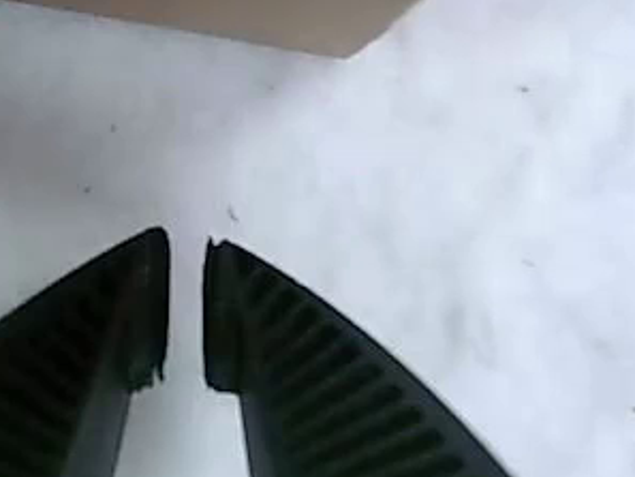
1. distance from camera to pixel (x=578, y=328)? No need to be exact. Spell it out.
seventeen centimetres
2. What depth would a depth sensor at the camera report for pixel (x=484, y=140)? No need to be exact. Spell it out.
seventeen centimetres
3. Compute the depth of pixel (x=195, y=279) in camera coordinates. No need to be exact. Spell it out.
sixteen centimetres
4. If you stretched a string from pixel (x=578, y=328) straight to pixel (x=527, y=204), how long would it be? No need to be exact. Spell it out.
two centimetres
